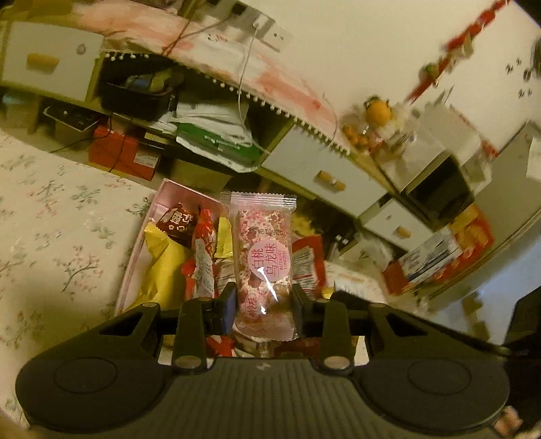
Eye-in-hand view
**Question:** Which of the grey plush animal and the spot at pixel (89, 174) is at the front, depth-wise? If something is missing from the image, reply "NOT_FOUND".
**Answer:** NOT_FOUND

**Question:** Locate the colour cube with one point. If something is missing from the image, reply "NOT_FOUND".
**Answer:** NOT_FOUND

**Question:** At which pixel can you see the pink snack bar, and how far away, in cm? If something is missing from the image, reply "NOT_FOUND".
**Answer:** (262, 263), 14.9 centimetres

